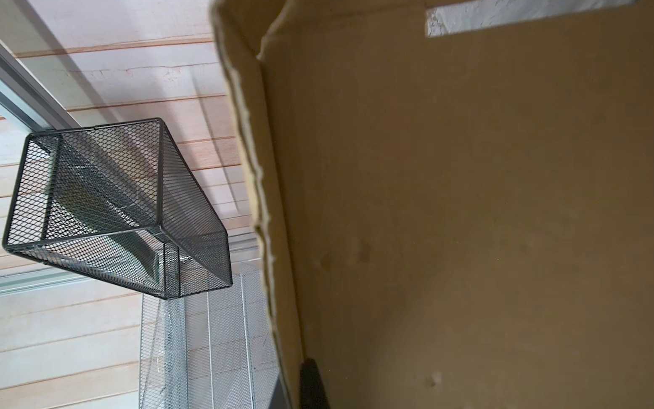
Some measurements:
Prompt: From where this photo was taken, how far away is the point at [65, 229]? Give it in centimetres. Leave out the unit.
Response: 23.6

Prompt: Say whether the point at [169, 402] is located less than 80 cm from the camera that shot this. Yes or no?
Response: Yes.

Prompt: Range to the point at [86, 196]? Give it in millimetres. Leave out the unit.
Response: 268

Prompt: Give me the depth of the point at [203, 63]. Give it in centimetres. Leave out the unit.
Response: 28.8

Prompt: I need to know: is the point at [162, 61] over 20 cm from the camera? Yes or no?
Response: Yes.

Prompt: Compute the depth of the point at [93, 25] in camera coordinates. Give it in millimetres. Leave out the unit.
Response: 231

